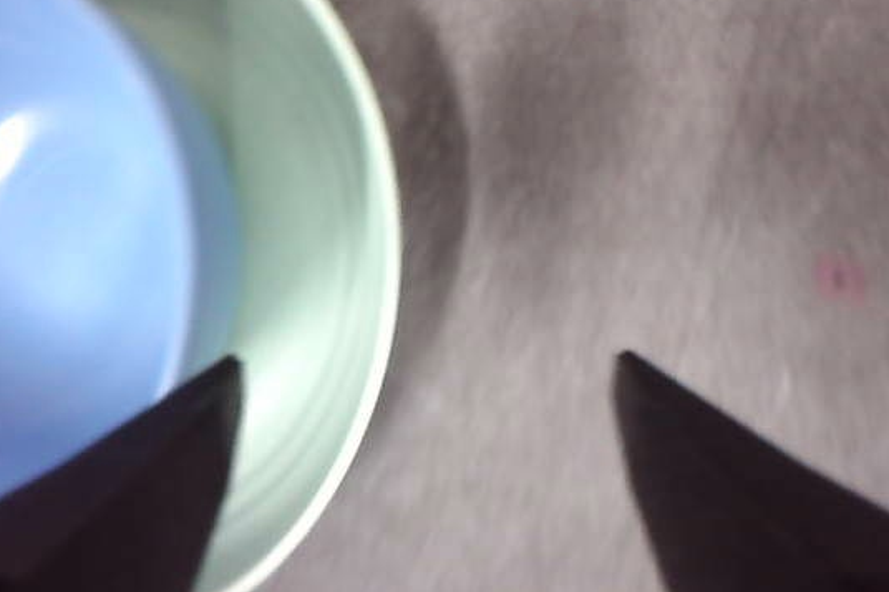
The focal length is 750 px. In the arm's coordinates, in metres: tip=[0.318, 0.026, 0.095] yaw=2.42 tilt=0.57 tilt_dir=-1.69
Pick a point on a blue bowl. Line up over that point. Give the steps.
Blue bowl: at (60, 241)
Spot straight below the gripper: (520, 340)
Offset right in the image: about -0.137 m
Offset up in the image: about 0.024 m
Image right, in the arm's axes = (cos(yaw), sin(yaw)) = (cos(2.42), sin(2.42)) = (-0.751, 0.661)
Image up, in the arm's axes = (-sin(yaw), cos(yaw)) = (-0.661, -0.751)
Move = offset right * image right + offset up * image up = -0.137 * (-0.751, 0.661) + 0.024 * (-0.661, -0.751) = (0.087, -0.109) m
Target = tip + move = (0.318, 0.026) + (0.087, -0.109) = (0.405, -0.083) m
Length of the move = sqrt(0.087^2 + (-0.109)^2) = 0.139 m
Already lined up (within 0.02 m)? 0.139 >= 0.02, so no
